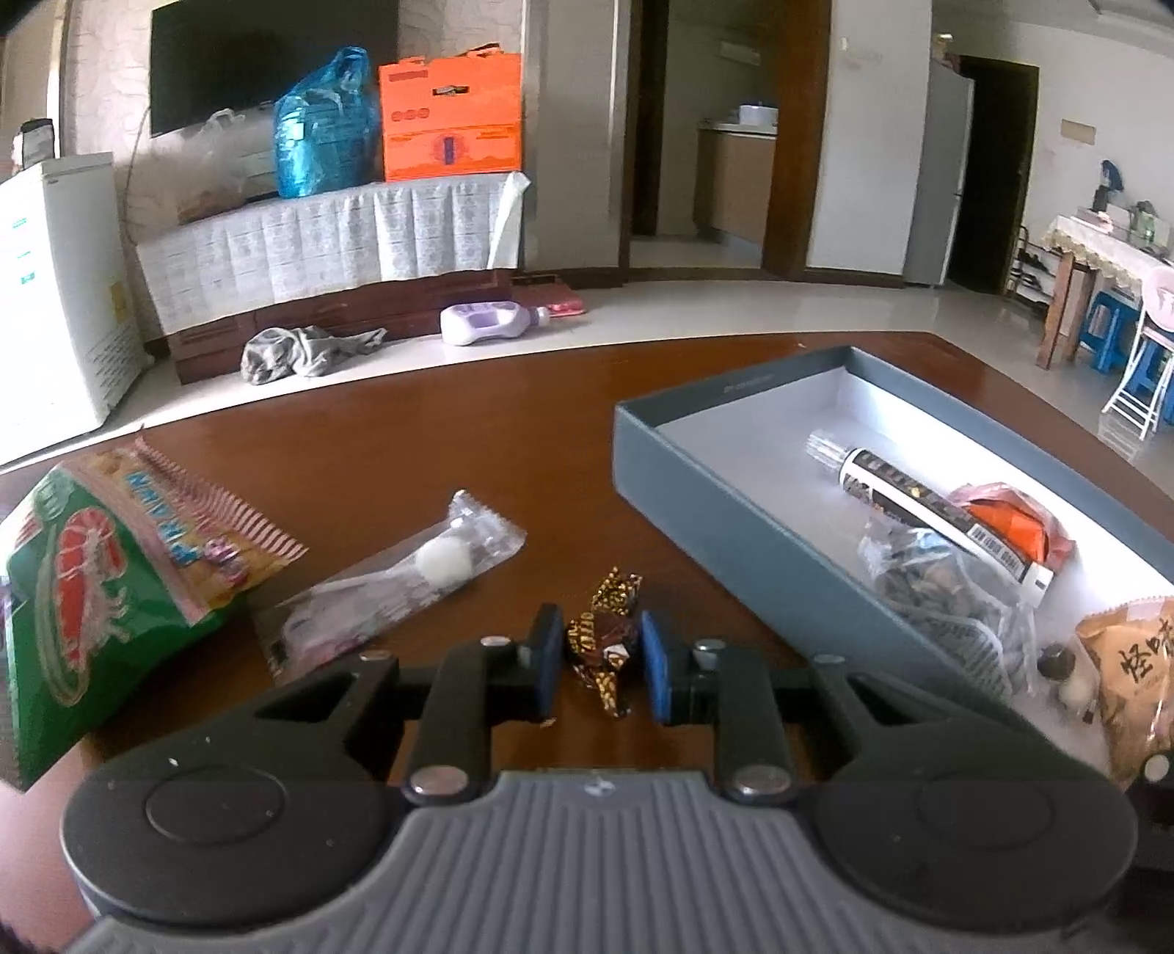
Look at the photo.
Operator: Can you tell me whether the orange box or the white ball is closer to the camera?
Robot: It's the white ball.
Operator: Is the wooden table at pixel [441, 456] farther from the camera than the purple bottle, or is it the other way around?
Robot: The purple bottle, it's more distant.
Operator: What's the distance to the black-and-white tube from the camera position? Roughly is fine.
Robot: The camera is 9 in from the black-and-white tube.
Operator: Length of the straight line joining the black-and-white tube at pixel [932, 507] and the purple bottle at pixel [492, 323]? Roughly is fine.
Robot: I get 65 in.
